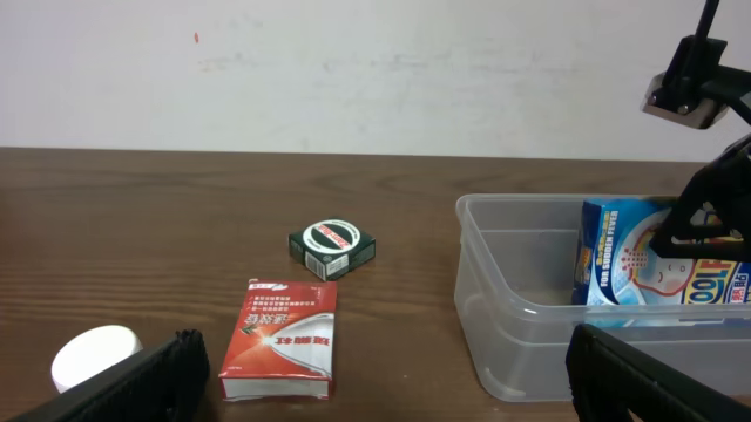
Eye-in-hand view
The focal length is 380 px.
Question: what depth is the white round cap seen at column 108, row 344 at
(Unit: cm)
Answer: Its depth is about 16.5 centimetres.

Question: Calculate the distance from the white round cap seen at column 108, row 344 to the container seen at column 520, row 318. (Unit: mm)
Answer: My estimate is 207 millimetres.

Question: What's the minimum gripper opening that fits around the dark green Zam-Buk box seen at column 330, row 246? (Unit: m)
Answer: Something like 0.069 metres.

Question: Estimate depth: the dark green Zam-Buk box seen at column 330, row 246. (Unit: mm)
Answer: 363 millimetres.

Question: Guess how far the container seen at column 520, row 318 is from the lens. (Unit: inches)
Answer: Maybe 8.6 inches.

